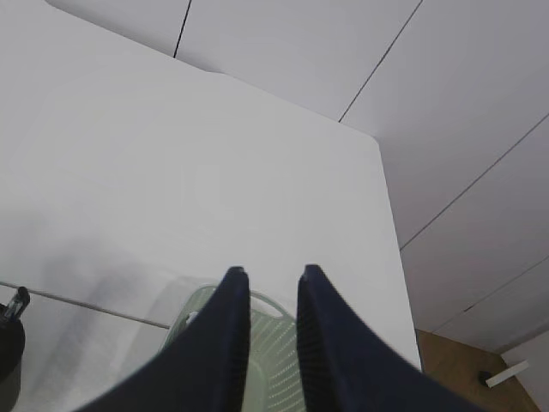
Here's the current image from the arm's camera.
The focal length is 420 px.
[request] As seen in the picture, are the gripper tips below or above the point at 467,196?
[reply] Below.
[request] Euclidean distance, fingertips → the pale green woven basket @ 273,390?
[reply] Approximately 0.421 metres.
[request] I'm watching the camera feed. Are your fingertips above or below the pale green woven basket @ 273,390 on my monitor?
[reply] Above.
